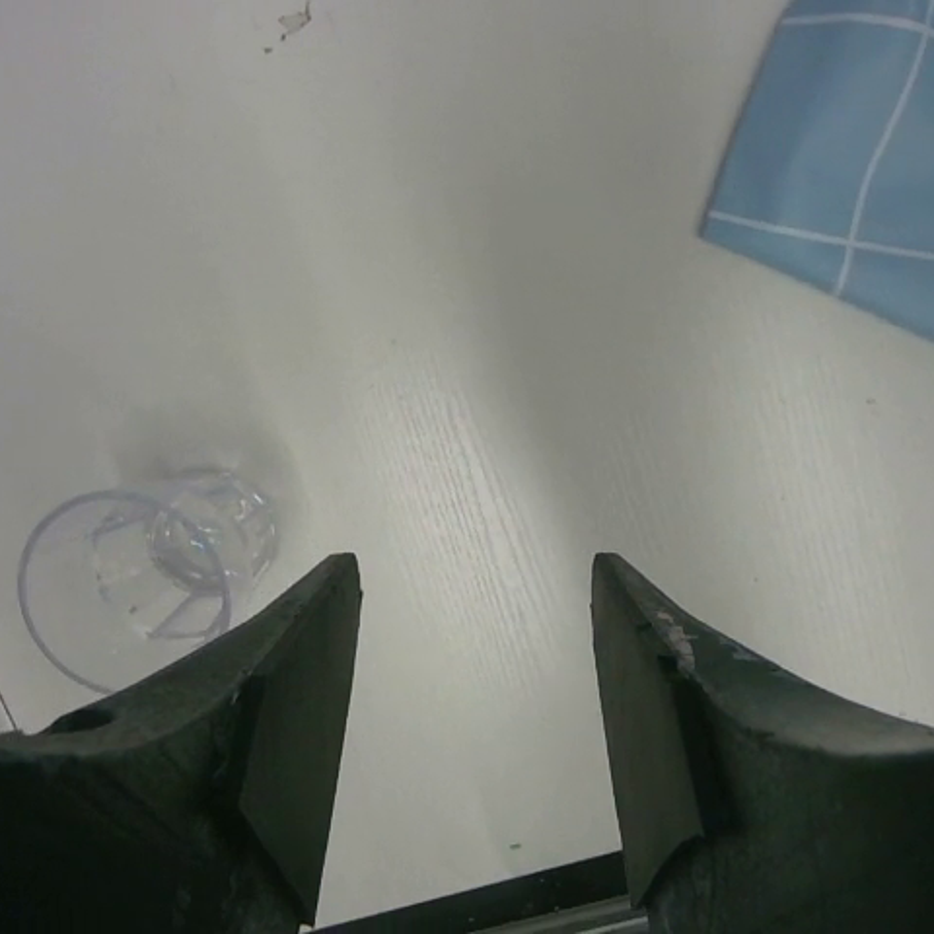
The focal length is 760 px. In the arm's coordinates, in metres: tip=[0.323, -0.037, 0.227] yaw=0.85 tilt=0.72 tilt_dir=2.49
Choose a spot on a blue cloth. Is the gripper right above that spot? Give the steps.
Blue cloth: at (909, 166)
Spot straight below the gripper: (504, 435)
Error right in the image ~ 0.176 m
Error up in the image ~ 0.118 m
Image right, in the arm's axes = (cos(yaw), sin(yaw)) = (cos(0.85), sin(0.85)) = (0.660, 0.751)
Image up, in the arm's axes = (-sin(yaw), cos(yaw)) = (-0.751, 0.660)
Move = error right * image right + error up * image up = 0.176 * (0.660, 0.751) + 0.118 * (-0.751, 0.660) = (0.028, 0.210) m
New position = tip + move = (0.323, -0.037) + (0.028, 0.210) = (0.351, 0.173) m
Distance to move = sqrt(0.028**2 + 0.210**2) = 0.212 m
Lined up (within 0.02 m)? 0.212 >= 0.02, so no
